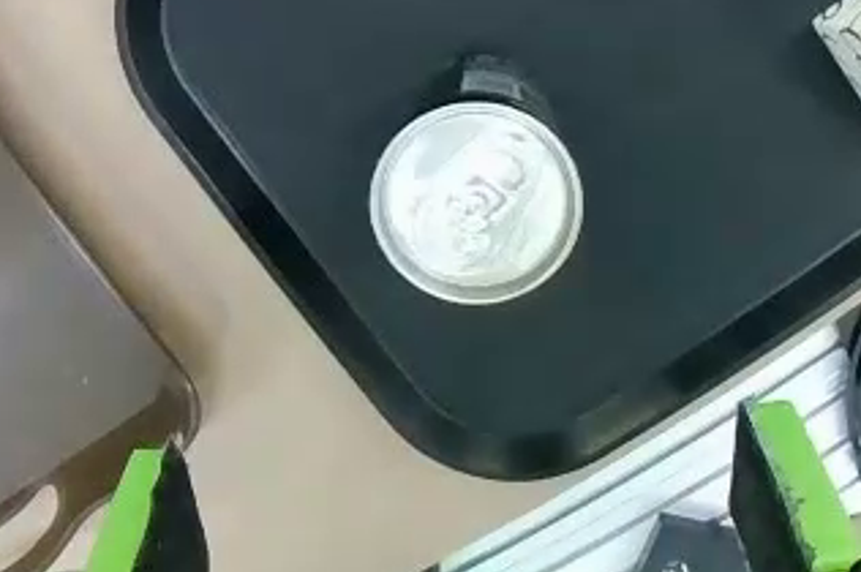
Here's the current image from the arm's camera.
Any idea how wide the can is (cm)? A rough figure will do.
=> 5
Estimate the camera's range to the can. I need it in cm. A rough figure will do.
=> 25
